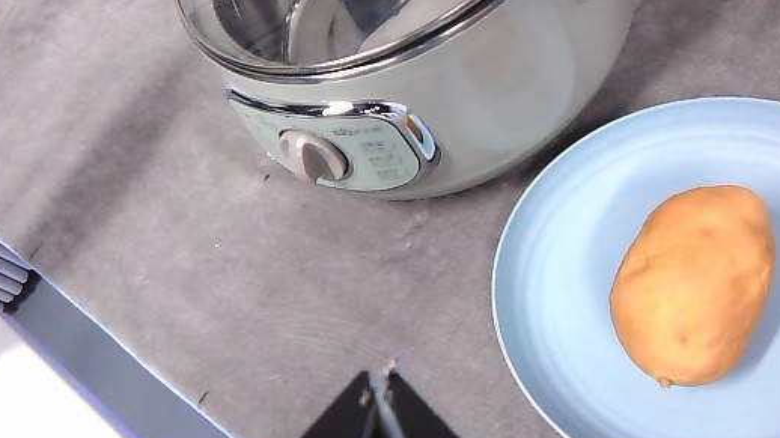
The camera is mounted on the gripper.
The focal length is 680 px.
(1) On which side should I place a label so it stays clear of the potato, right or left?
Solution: Left
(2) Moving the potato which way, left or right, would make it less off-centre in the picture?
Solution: Left
